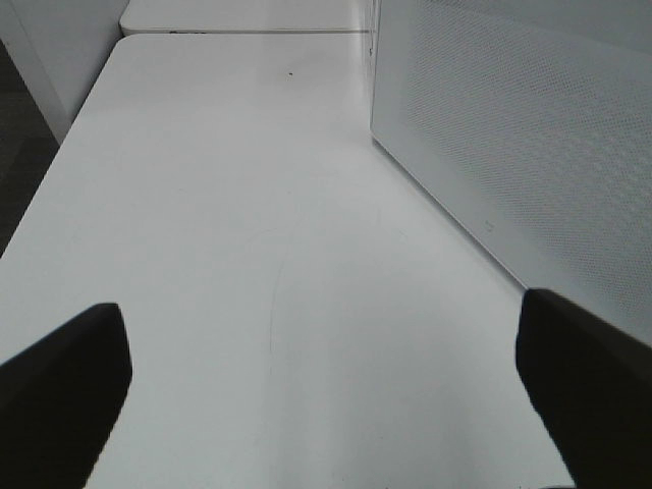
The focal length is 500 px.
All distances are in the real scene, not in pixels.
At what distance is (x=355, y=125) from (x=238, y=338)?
0.278m

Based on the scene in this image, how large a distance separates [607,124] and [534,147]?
0.058 meters

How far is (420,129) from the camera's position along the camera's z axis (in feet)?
1.503

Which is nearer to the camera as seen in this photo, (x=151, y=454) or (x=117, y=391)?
(x=117, y=391)

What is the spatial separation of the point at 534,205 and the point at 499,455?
0.169 metres

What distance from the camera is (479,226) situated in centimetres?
43.3

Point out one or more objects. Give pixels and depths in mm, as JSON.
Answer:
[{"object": "white perforated panel", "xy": [510, 132], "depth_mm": 352}]

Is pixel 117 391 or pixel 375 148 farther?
pixel 375 148

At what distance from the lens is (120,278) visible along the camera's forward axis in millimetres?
431

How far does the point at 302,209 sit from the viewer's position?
477 mm

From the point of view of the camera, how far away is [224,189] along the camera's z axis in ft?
1.632

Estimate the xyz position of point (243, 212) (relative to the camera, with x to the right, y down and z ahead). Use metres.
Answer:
(-0.076, -0.009, 0.477)

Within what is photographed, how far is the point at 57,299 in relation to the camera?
0.419 metres

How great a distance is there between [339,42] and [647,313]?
504 millimetres

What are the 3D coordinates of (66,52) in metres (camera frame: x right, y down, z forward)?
(-0.297, -0.196, 0.586)

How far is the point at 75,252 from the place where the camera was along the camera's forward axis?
0.452 m

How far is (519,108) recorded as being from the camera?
0.337 m

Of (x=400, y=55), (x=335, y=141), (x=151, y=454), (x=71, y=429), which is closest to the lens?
(x=71, y=429)
